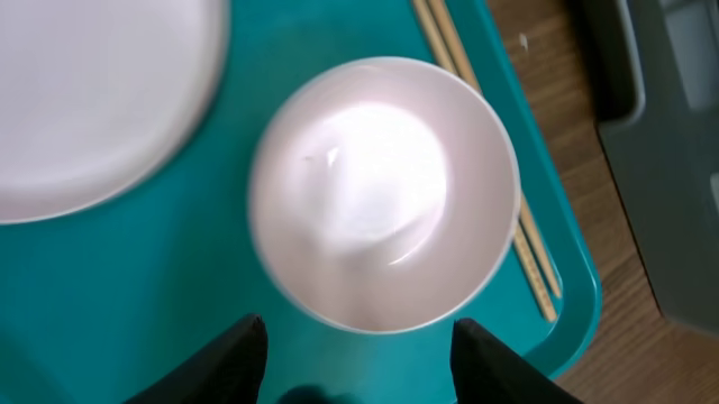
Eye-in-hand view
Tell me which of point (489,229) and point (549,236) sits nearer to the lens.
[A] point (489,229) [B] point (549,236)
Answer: [A]
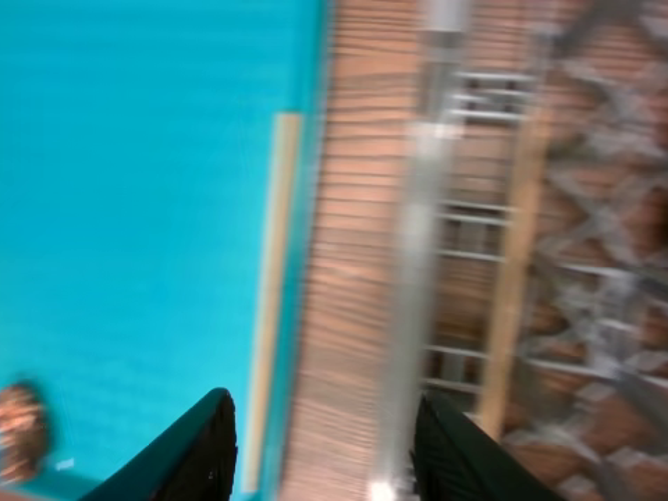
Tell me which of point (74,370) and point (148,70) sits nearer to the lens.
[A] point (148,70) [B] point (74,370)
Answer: [A]
